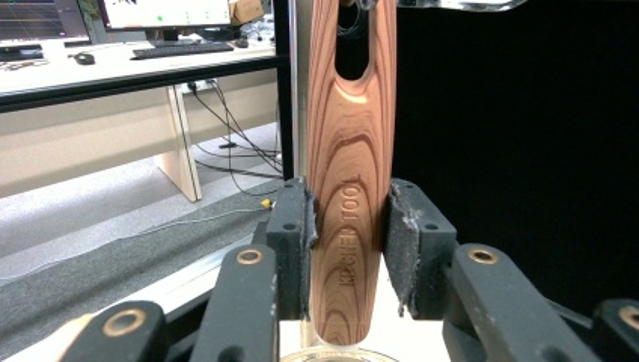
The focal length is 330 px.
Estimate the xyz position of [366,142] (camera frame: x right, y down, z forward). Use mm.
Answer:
(13, -11, 93)

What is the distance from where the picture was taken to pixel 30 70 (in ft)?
3.95

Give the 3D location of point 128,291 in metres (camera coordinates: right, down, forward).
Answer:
(-0.763, 0.441, 1.299)

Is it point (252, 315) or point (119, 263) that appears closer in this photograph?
point (252, 315)

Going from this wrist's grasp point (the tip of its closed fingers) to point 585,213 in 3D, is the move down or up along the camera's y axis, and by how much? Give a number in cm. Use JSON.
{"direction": "down", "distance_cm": 7.4}

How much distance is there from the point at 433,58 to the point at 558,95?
0.34 m

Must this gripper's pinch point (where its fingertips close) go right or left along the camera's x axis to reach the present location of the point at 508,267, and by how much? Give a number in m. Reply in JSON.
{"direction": "right", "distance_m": 0.030}

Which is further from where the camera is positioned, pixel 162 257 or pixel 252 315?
pixel 162 257

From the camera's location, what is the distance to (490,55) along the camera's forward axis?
2.847 feet

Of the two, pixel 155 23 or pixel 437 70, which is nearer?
pixel 437 70

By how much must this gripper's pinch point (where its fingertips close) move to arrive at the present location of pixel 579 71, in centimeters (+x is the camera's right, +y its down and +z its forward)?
(59.2, -26.2, 63.8)

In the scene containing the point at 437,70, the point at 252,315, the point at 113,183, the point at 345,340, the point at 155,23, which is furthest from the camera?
the point at 113,183

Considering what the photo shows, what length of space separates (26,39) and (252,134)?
1172mm

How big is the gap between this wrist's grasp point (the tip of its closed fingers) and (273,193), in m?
1.82

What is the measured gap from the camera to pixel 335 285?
0.369ft

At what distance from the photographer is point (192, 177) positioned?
5.850 feet

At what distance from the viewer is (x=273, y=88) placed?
6.026ft

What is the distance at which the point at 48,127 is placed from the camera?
1268mm

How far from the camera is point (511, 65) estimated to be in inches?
33.11

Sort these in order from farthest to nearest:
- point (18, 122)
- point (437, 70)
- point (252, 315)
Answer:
point (18, 122) → point (437, 70) → point (252, 315)

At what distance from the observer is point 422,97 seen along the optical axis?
1037 mm

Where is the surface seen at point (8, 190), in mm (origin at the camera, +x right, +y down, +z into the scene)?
(-1218, 37, 1270)

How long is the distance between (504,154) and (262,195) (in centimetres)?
129.3

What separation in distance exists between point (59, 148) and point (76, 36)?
0.62 meters

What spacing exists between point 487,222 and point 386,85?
1.07 meters

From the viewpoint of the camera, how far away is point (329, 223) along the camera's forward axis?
103 millimetres

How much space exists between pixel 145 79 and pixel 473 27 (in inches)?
37.11
